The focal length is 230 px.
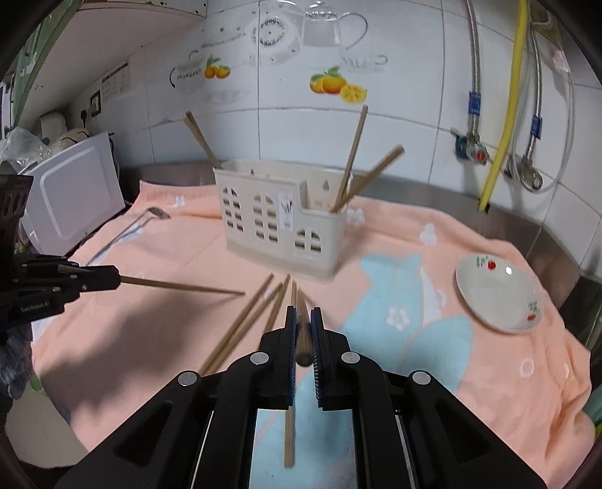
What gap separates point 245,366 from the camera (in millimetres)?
73

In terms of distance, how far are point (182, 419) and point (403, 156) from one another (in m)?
0.44

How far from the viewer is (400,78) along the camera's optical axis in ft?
0.90

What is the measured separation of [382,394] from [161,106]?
2.125ft

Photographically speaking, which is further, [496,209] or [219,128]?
[219,128]

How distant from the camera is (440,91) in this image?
0.859ft

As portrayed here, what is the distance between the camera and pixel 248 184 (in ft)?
0.94

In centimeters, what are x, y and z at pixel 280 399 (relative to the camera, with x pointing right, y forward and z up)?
(-0.6, 6.5, -4.7)

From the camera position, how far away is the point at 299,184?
25.6 centimetres

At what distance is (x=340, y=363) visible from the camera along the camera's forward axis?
7.7cm

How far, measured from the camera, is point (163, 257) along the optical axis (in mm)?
363

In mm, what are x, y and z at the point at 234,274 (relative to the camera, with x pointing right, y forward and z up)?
(-99, 340, -28)

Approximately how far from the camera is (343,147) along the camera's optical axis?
0.38 meters

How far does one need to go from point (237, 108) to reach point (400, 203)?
14.33 inches

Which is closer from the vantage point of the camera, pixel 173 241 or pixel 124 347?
pixel 124 347

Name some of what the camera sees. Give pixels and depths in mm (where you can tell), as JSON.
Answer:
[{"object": "small white dish", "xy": [497, 297], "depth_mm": 279}, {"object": "white appliance", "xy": [72, 192]}, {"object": "holder", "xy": [278, 230], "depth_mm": 308}]

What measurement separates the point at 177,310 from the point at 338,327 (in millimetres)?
214
